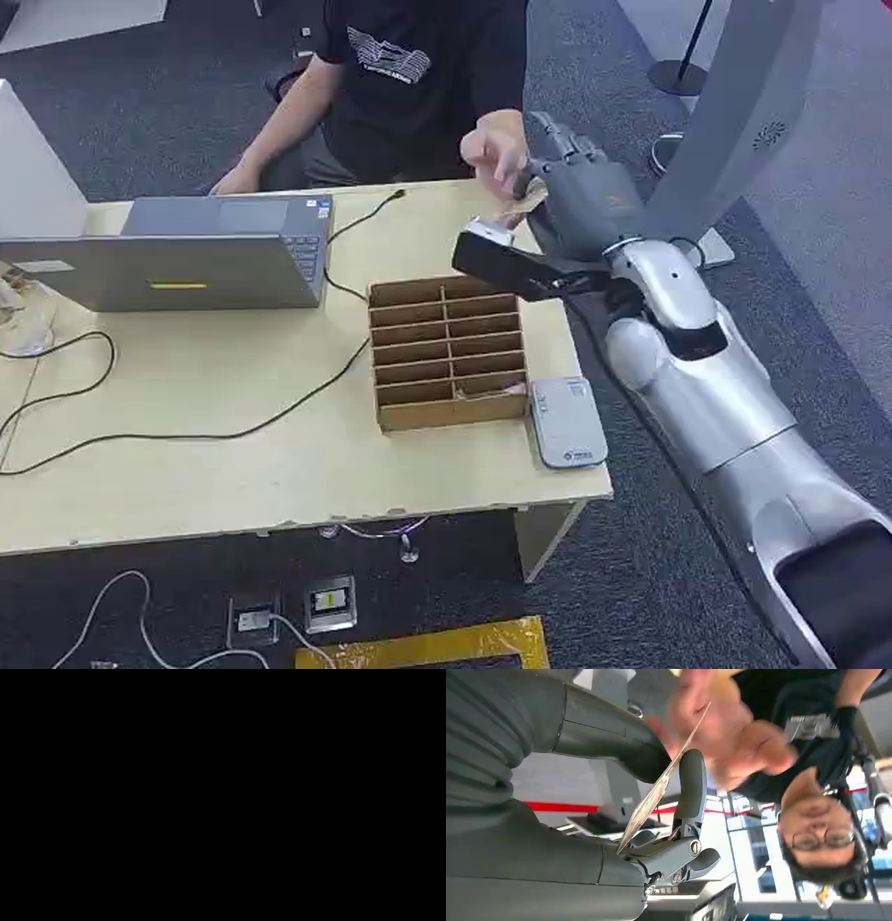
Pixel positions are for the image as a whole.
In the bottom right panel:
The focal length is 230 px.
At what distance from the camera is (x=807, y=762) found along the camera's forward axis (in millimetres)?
697

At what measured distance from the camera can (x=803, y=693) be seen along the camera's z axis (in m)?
0.706

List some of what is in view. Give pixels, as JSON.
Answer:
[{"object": "card", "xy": [659, 787]}]

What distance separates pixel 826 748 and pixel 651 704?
147.9cm

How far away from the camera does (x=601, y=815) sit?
127.0 cm

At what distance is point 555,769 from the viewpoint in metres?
2.976

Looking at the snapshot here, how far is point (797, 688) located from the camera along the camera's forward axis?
700 millimetres

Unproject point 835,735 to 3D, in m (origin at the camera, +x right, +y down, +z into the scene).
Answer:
(0.539, -0.199, 0.730)

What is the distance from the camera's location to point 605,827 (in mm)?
1128

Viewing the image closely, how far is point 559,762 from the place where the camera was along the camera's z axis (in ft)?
9.173

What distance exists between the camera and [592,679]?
4.571ft

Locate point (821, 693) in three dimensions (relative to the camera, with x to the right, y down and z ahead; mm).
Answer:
(481, -326, 710)

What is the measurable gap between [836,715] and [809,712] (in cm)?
10.2
